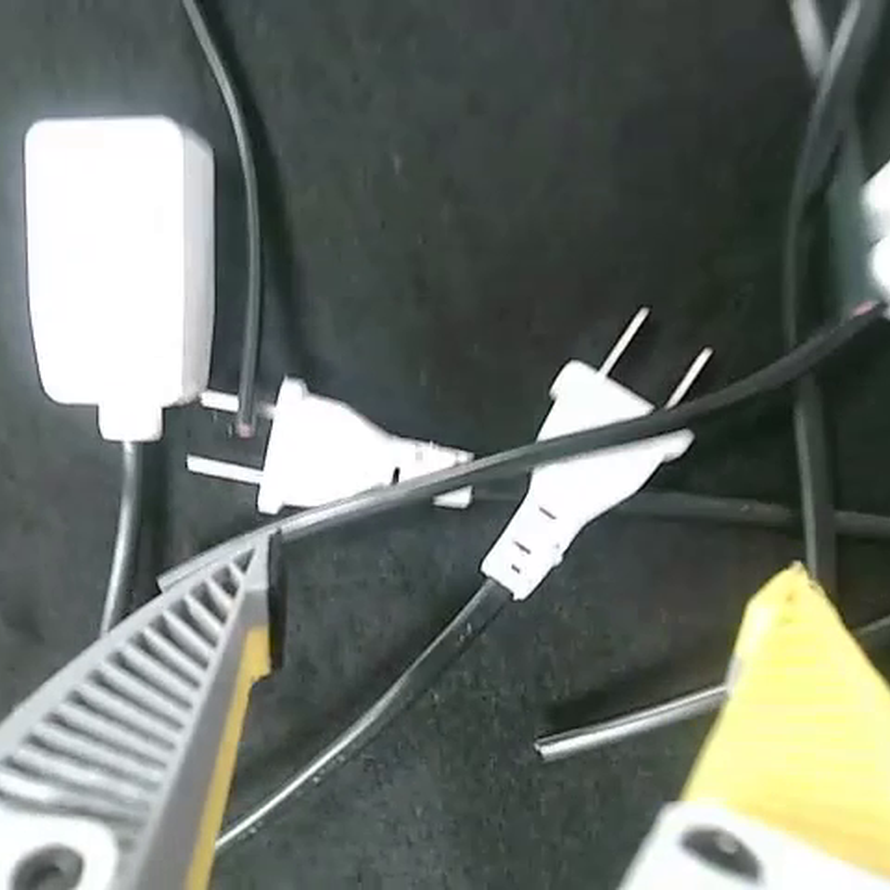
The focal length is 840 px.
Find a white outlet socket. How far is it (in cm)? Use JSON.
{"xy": [121, 260], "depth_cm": 14.8}
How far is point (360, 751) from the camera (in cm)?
16.7
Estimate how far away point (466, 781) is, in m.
0.164
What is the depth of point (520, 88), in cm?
15.2
